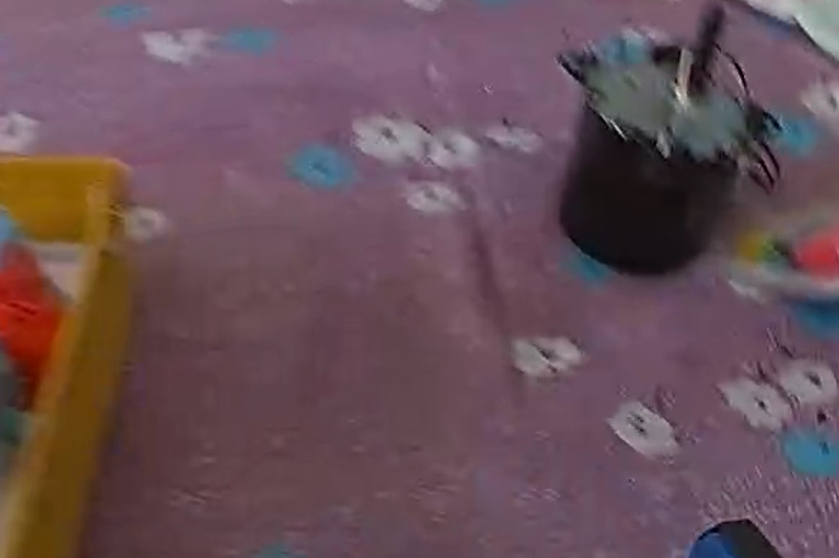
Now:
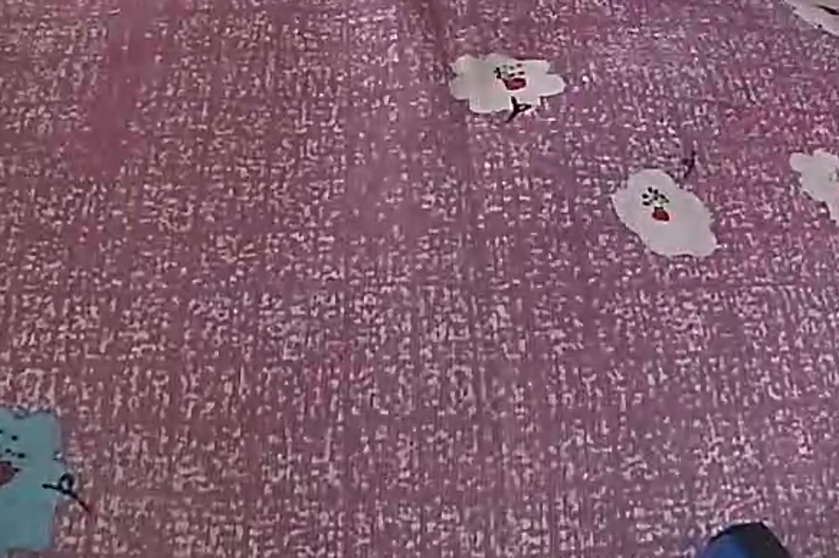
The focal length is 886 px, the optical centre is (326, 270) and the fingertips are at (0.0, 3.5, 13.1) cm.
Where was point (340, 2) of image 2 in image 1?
[438, 303]
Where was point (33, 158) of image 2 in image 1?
[256, 405]
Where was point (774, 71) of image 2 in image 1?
[715, 331]
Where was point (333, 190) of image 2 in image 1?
[447, 423]
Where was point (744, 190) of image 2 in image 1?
[693, 409]
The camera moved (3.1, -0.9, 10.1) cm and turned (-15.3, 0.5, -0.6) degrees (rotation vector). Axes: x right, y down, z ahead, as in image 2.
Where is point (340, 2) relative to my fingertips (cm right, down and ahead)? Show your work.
In image 1: (438, 303)
Lens distortion: small
With the camera's turn undone = (438, 303) rotated by (15.3, -0.5, 0.6) degrees = (434, 64)
Disparity in x = 434 - 340 = 94 px
Pixels from centre = 434 - 326 = 108 px
Depth = (focal length · move right - pixels from centre · move ahead) / disparity = (886 · 3.1 - 108 · 10.1) / 94 = (2746.6 - 1090.8) / 94 = 1655.8 / 94 = 17.6 cm
Right of the camera = (x - centre x) · depth / focal length = (340 - 326) · 17.6 / 886 = 0.3 cm
Down from the camera = (y - centre y) · depth / focal length = (2 - 270) · 17.6 / 886 = -5.3 cm
From the fingertips = (right, down, depth) - fingertips = (0.3, -5.3, 17.6) - (0.0, 3.5, 13.1) = (0.3, -8.8, 4.5) cm
Between the fingers? no
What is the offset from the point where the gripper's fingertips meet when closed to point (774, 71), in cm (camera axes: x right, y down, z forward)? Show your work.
In image 1: (715, 331)
Lens distortion: too large to triangulate
Estimated depth ≈ 16.4 cm
Right of the camera ≈ 9.3 cm
Down from the camera ≈ -4.1 cm
From the fingertips = (right, down, depth) - fingertips = (9.3, -4.1, 16.4) - (0.0, 3.5, 13.1) = (9.3, -7.6, 3.3) cm
Between the fingers? no
